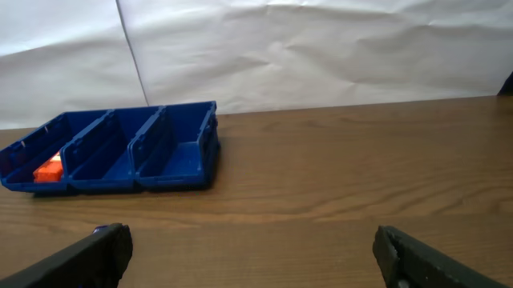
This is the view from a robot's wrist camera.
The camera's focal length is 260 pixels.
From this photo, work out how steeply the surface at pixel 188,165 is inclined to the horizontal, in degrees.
roughly 1°
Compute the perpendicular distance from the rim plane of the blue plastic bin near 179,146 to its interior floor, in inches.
roughly 3.2 inches
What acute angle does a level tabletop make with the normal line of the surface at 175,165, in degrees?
roughly 89°
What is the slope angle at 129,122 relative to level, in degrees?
roughly 86°
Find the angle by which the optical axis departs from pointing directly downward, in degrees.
roughly 60°
